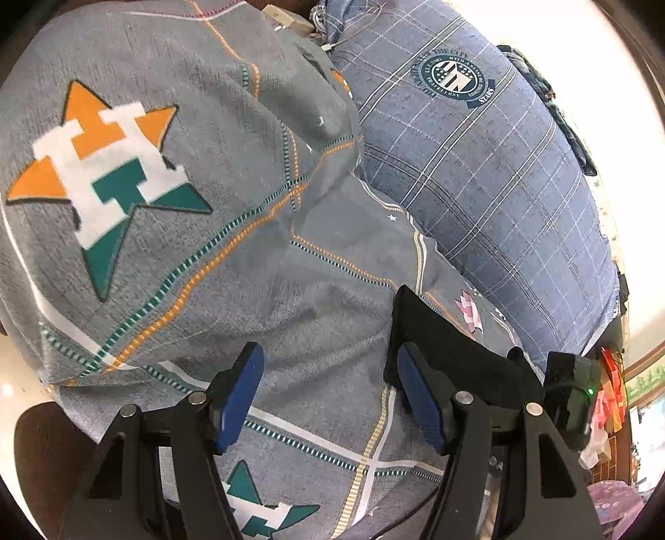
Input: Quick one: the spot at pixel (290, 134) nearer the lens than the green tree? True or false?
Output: I can't tell, because I don't see any green tree.
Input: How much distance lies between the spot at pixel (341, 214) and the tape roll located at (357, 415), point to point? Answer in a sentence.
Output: I can't answer that: there isn't a tape roll in the photo.
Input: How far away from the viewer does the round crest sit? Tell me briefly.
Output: Roughly 33.3 centimetres from the viewpoint.
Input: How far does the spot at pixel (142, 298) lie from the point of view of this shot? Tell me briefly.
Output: Maybe 8.9 centimetres.
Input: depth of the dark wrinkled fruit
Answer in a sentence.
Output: I can't tell, because I don't see any dark wrinkled fruit.
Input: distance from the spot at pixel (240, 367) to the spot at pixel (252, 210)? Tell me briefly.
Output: Best guess: 10.8 centimetres.
